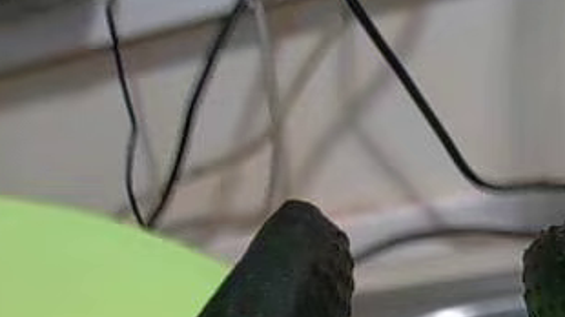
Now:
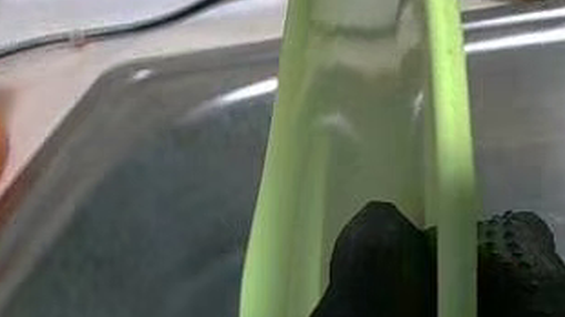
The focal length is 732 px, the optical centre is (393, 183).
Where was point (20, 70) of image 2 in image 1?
hidden
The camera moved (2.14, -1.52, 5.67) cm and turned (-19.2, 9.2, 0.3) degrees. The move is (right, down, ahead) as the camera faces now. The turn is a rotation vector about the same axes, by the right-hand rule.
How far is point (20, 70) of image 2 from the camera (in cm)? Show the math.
In image 1: hidden, so can't triangulate
Depth by eye ~ 44.7 cm
